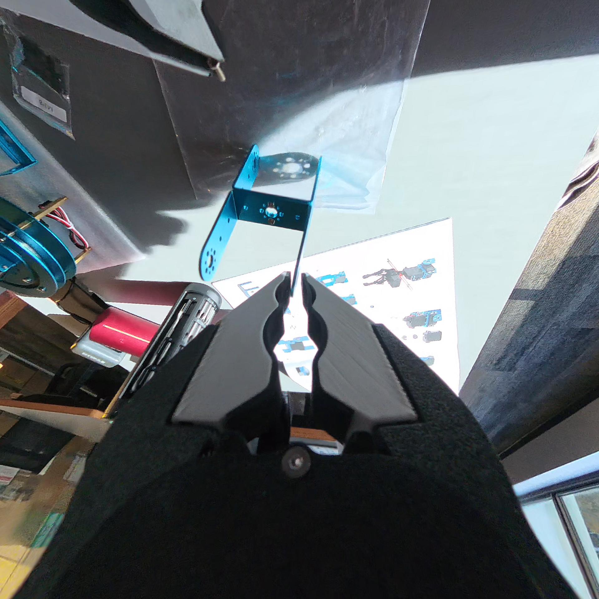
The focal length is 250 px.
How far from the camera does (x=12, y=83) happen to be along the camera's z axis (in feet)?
0.657

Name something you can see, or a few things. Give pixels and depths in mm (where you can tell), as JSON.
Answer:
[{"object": "clear plastic bag", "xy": [350, 129]}, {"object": "red cylinder", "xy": [120, 333], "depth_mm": 396}, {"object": "pale table", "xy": [502, 146], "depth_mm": 183}, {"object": "screw", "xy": [221, 70]}, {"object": "blue H-shaped metal bracket", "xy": [270, 210], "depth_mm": 170}]

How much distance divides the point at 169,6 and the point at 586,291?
1.726 metres

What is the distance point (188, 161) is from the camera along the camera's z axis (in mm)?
225

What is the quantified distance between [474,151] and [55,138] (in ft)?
1.169

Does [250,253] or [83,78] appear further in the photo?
[250,253]

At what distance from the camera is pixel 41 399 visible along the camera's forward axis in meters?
1.329

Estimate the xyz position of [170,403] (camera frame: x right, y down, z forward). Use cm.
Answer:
(-3.4, 2.8, 6.7)

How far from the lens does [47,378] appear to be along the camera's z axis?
3298 millimetres

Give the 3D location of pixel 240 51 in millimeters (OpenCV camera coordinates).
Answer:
(-39, -164, 166)

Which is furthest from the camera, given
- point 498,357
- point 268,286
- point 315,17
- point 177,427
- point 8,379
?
point 8,379

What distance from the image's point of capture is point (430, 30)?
14.7 centimetres

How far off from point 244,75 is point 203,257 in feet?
0.451

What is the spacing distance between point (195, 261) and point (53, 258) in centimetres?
13.2

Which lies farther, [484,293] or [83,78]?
[484,293]

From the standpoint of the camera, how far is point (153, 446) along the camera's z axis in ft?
0.189

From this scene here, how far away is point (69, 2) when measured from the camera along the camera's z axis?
0.074 metres

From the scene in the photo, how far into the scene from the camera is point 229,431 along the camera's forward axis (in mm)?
60
